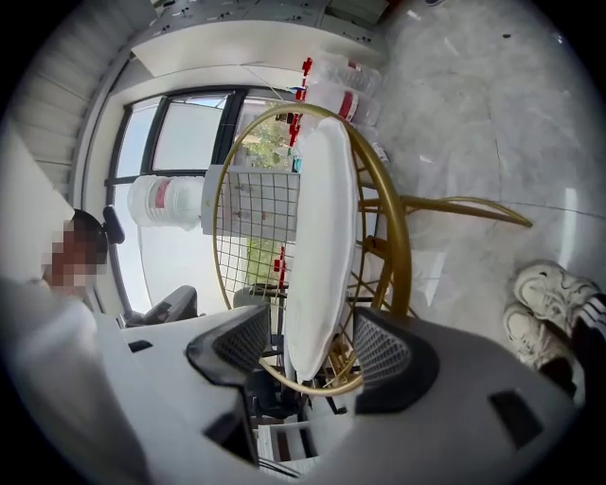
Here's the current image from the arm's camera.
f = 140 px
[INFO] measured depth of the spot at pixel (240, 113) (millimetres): 997
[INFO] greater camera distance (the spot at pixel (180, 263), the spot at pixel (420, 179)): spot at pixel (180, 263)
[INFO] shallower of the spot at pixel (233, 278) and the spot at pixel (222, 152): spot at pixel (222, 152)
